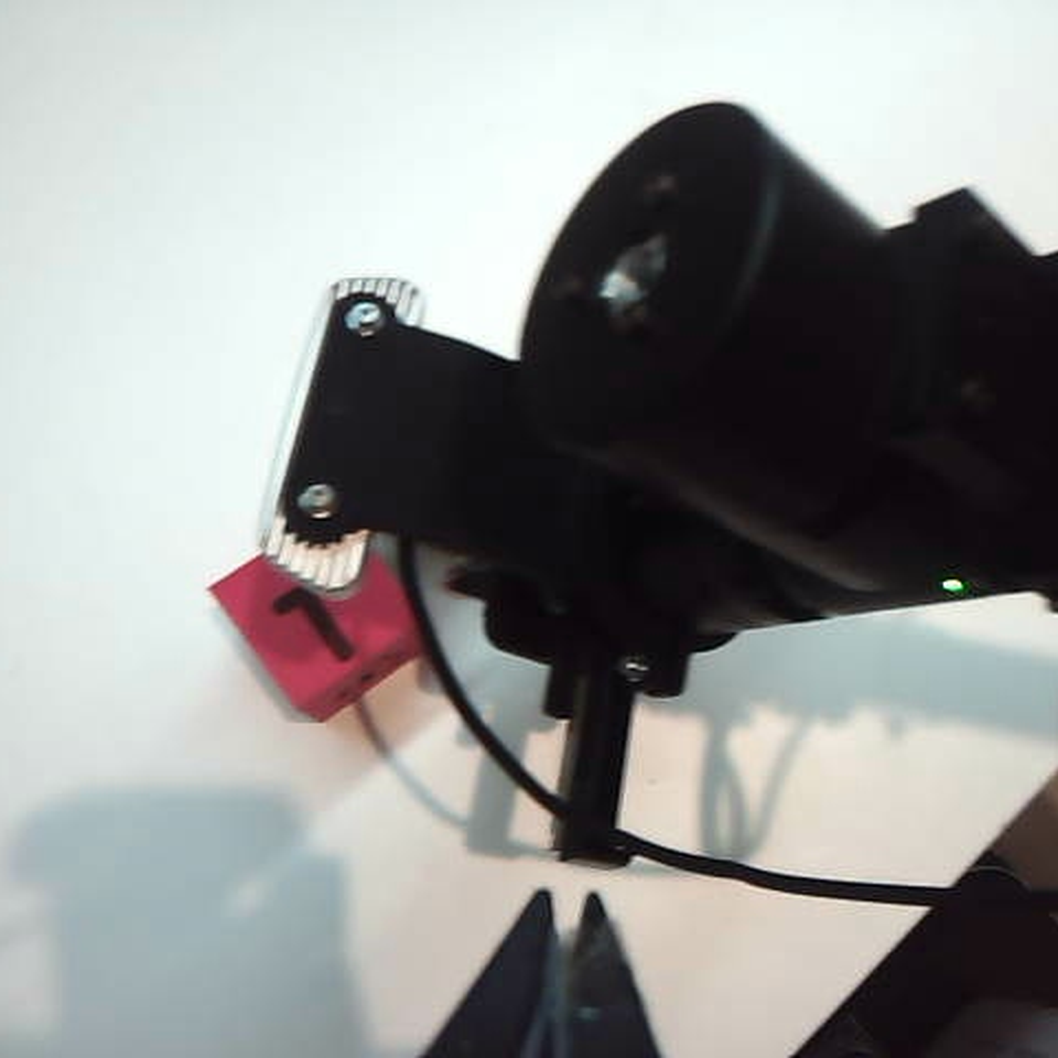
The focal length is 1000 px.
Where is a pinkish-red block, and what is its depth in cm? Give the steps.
Position in the image: (327, 649)
Edges: (261, 658), (389, 569)
Apparent size = √((389 - 261)² + (658 - 569)²) = 156 px
Real size ≈ 5.0 cm
Distance from the camera = focal length × real size / apparent size = 1000 × 5.0 / 156 = 32.1 cm
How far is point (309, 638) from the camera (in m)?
0.334
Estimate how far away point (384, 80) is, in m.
0.451
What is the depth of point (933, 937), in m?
0.981
